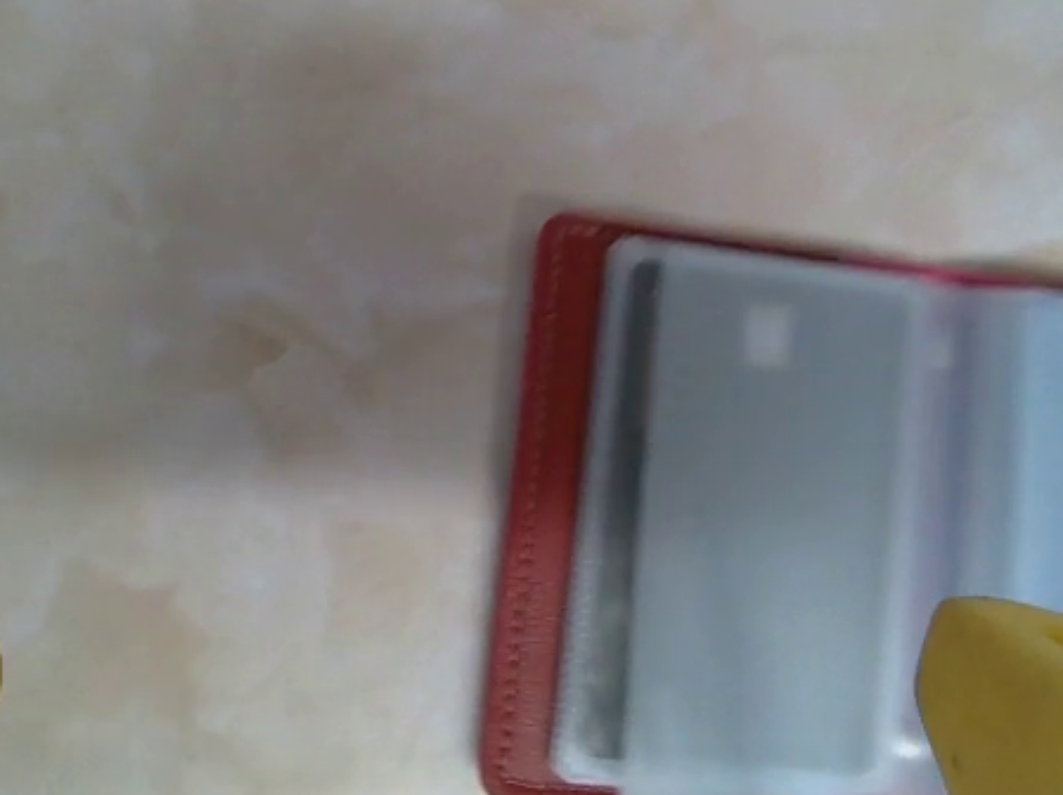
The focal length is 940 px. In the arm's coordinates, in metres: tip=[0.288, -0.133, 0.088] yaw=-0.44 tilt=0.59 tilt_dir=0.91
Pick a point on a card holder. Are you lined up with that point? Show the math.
Card holder: pixel (775, 552)
Spot straight below the gripper: (395, 539)
Offset right in the image: about 0.070 m
Offset up in the image: about -0.003 m
Image right, in the arm's axes = (cos(yaw), sin(yaw)) = (cos(-0.44), sin(-0.44)) = (0.905, -0.426)
Image up, in the arm's axes = (-sin(yaw), cos(yaw)) = (0.426, 0.905)
Move = offset right * image right + offset up * image up = 0.070 * (0.905, -0.426) + (-0.003) * (0.426, 0.905) = (0.062, -0.033) m
Goal = tip + move = (0.288, -0.133) + (0.062, -0.033) = (0.350, -0.166) m
Distance to move = sqrt(0.062^2 + (-0.033)^2) = 0.070 m
Lined up (within 0.02 m)? 0.070 >= 0.02, so no
